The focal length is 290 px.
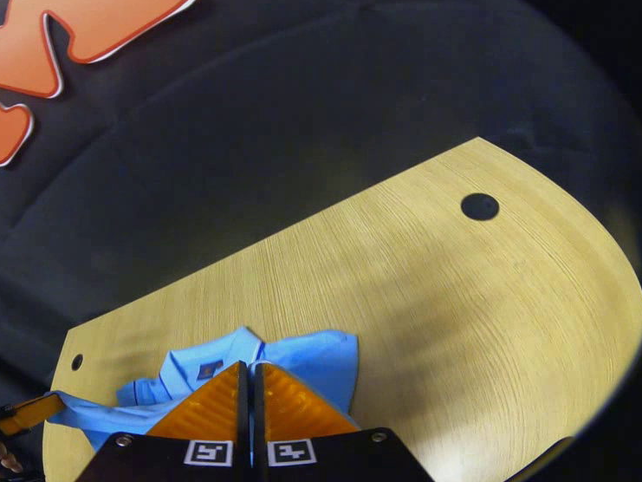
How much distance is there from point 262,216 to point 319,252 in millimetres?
103

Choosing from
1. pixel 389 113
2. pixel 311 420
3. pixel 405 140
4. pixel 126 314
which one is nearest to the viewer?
pixel 311 420

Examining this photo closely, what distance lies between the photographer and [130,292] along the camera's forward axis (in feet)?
1.413

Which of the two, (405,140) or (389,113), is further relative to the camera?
(405,140)

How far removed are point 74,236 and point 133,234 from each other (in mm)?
103

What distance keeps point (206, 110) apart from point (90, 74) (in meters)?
0.138

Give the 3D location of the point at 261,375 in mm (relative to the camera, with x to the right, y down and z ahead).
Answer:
(-25, 73, 117)

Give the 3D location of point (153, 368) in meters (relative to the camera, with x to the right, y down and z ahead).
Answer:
(-0.234, 0.218, 0.317)

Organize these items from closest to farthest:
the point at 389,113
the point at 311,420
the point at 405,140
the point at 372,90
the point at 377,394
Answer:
the point at 311,420 < the point at 377,394 < the point at 372,90 < the point at 389,113 < the point at 405,140

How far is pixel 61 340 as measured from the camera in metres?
0.443

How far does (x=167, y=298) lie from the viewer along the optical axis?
1.379 ft

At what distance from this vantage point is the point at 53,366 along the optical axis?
1.453 ft

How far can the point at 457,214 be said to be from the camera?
328 millimetres

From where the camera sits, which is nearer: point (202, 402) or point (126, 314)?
point (202, 402)

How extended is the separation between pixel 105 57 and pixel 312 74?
0.218 metres

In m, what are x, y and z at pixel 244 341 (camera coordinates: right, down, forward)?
(-0.083, 0.133, 0.294)

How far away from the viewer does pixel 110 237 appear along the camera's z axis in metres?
0.323

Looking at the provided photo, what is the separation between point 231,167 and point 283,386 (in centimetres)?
28.5

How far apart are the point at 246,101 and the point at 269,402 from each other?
11.72 inches

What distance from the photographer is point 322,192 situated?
39.8 centimetres

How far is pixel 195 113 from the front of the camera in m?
0.244

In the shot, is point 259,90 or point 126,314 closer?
point 259,90

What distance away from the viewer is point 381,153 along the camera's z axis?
0.374 metres
